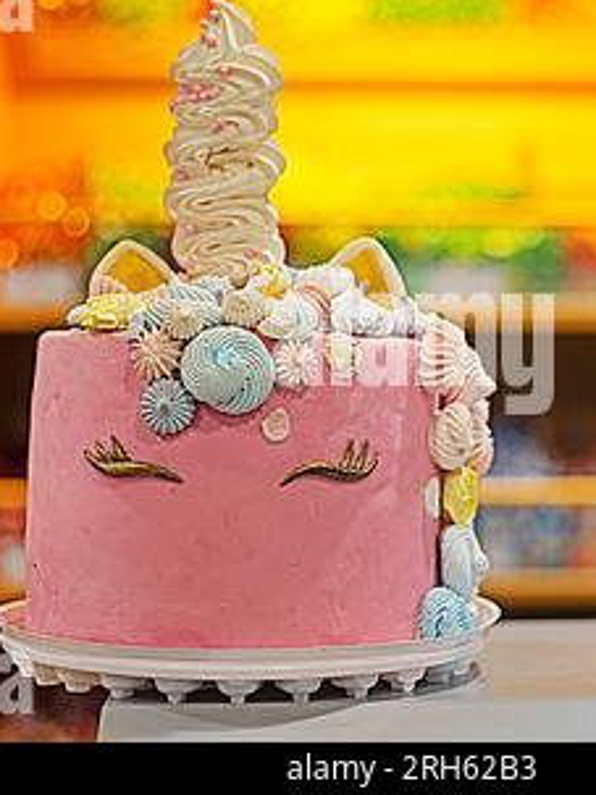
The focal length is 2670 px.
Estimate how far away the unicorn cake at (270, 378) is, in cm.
111.7
